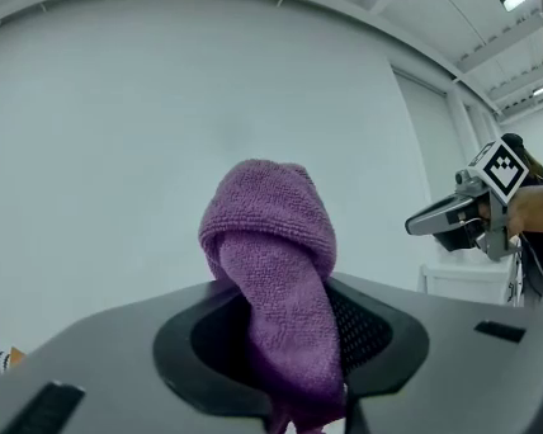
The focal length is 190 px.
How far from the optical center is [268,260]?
0.288 feet

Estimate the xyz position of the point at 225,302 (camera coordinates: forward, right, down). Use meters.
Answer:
(0.084, -0.021, 0.039)

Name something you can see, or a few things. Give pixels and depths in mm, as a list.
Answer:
- cloth (275, 287): 87 mm

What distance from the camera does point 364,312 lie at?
0.07 metres

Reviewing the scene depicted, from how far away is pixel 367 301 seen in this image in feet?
0.25

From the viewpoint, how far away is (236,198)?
9.2cm

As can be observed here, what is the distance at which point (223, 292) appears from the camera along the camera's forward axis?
91mm

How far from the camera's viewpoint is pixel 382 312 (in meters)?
0.07

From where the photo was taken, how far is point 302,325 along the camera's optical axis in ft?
0.28

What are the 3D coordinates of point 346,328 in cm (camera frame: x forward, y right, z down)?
(8.6, 3.5, 5.6)

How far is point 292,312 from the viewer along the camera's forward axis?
0.281ft
